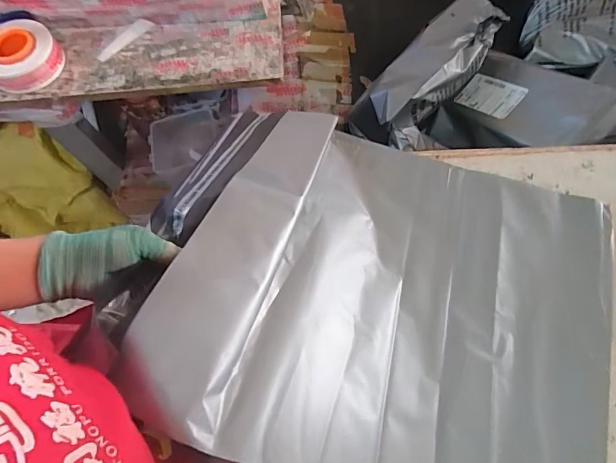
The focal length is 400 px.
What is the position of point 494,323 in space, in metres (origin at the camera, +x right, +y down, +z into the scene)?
(0.245, 0.121, 0.516)

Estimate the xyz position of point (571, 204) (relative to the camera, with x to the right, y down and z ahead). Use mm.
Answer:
(394, -39, 585)

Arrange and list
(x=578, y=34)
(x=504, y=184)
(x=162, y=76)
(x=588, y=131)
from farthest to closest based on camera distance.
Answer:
(x=578, y=34), (x=162, y=76), (x=588, y=131), (x=504, y=184)

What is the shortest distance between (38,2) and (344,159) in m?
0.605

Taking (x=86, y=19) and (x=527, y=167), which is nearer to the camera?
(x=527, y=167)

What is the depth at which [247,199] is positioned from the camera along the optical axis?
48.9 cm

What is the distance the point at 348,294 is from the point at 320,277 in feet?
0.136

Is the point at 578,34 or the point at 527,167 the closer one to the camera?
the point at 527,167

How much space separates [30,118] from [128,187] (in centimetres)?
28.6

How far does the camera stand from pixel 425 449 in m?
0.454

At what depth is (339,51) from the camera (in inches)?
34.01

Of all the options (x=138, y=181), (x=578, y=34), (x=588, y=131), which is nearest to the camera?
(x=588, y=131)

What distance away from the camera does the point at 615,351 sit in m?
0.519

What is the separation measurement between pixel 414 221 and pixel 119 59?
2.018ft

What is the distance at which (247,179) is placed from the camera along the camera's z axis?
19.83 inches

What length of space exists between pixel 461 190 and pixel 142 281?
450 mm

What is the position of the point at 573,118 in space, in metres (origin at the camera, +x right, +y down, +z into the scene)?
(0.461, -0.195, 0.682)

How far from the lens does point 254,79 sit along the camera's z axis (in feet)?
2.428

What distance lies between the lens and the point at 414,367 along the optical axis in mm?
491

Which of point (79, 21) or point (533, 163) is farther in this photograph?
point (79, 21)

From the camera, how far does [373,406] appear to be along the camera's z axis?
0.449 metres

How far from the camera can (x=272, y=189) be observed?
1.658 ft

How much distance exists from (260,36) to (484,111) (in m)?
0.466
